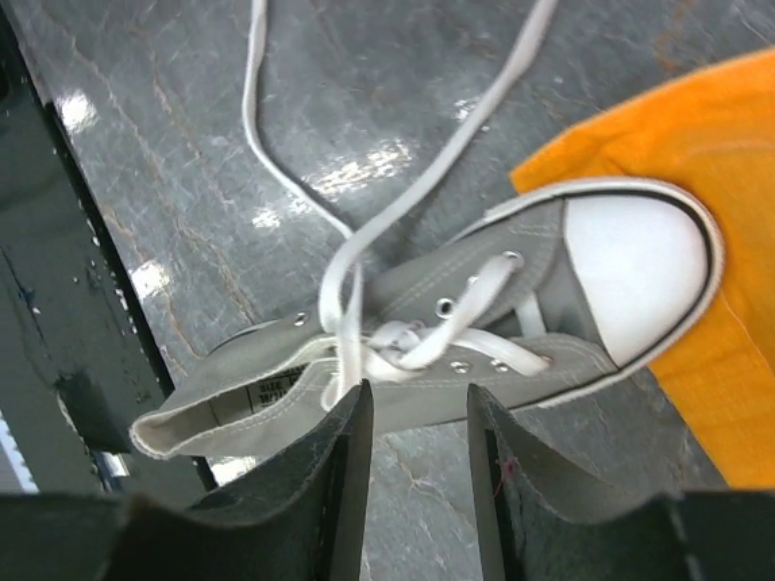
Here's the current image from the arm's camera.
If a marble started at the white toe cap at (637, 250) and rolled straight toward the left edge of the photo, would it cross the photo's centre line? -> yes
On a round trip from its current spot to the white toe cap at (637, 250) and back, does the gripper's return leg head left in the camera view? -> yes
Would an arrow drawn from the gripper pointing toward the grey sneaker aim to the right or left? -> right
